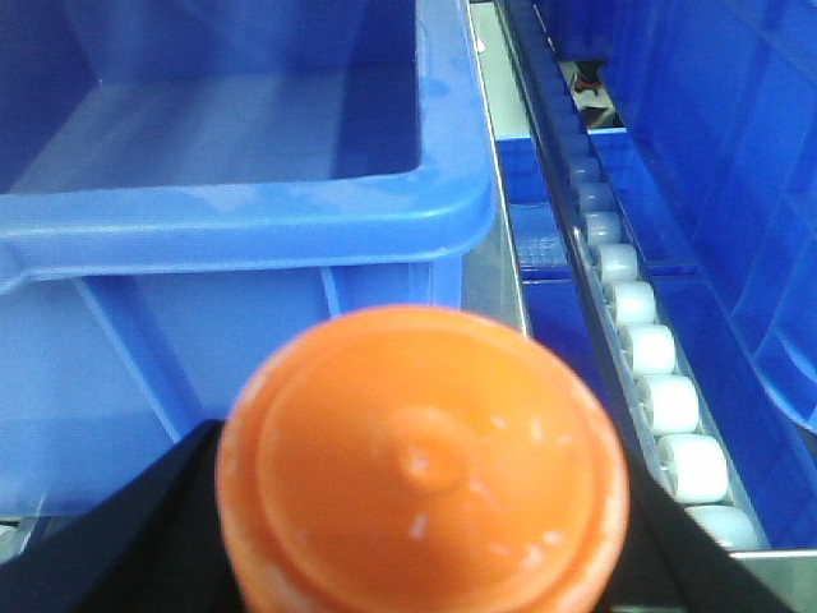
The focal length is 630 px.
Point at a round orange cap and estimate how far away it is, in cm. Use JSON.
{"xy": [421, 448], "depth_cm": 7.5}
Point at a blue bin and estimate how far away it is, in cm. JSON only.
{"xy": [255, 204], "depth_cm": 15.7}
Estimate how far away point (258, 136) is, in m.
0.496
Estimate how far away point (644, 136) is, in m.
0.474
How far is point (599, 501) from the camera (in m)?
0.073
